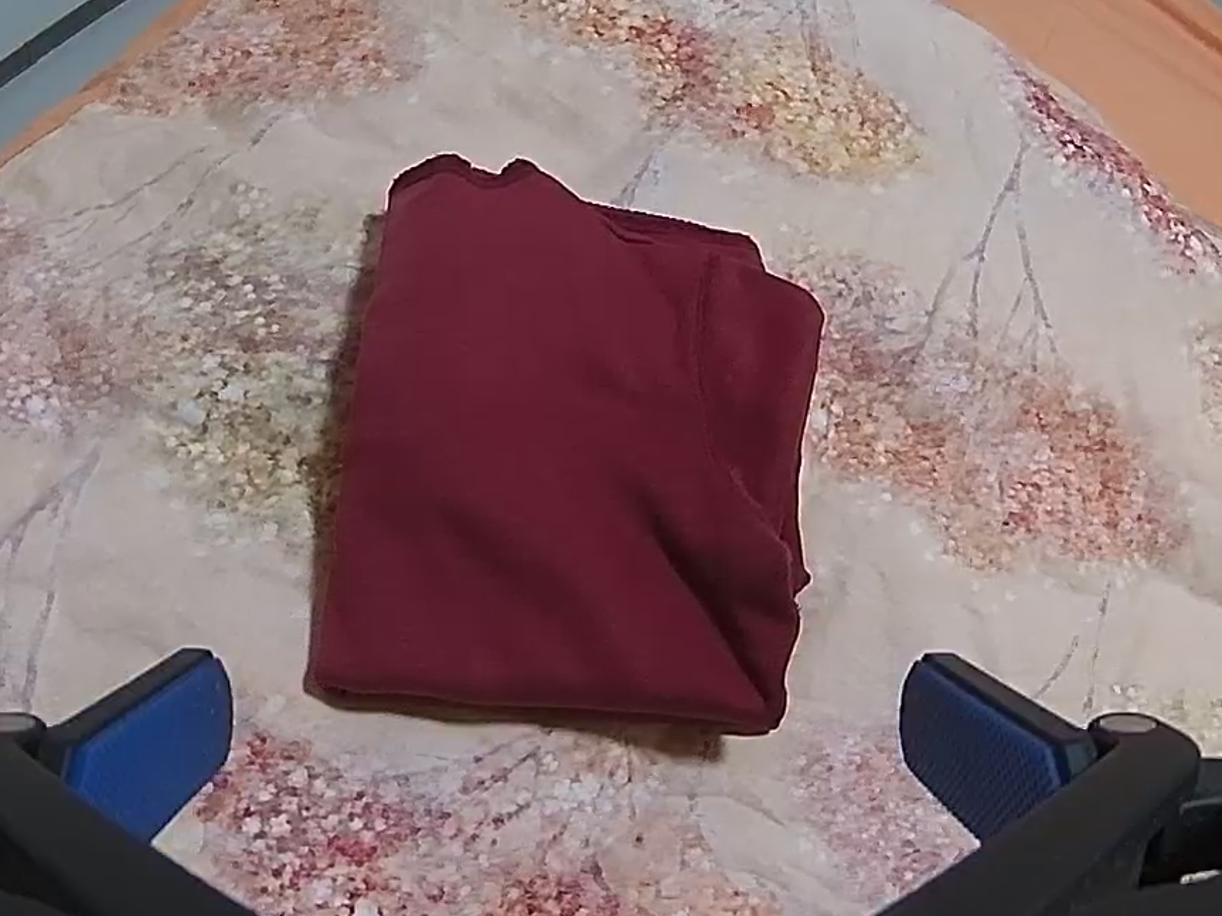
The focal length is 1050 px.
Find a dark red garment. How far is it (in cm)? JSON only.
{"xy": [568, 496], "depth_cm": 42.8}
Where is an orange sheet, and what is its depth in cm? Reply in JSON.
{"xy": [1221, 118], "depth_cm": 104.0}
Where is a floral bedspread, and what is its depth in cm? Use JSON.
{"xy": [1095, 438], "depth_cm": 59.0}
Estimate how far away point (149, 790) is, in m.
0.110
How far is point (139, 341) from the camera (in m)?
0.454
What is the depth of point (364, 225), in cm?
51.5
